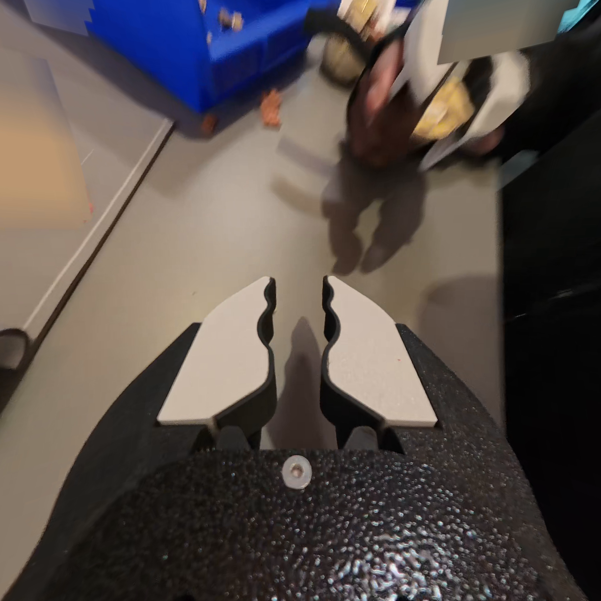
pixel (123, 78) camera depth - 20 cm
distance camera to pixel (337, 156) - 25 cm
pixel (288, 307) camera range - 18 cm
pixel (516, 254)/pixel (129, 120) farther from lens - Pixel (516, 254)
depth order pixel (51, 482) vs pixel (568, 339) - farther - Pixel (568, 339)
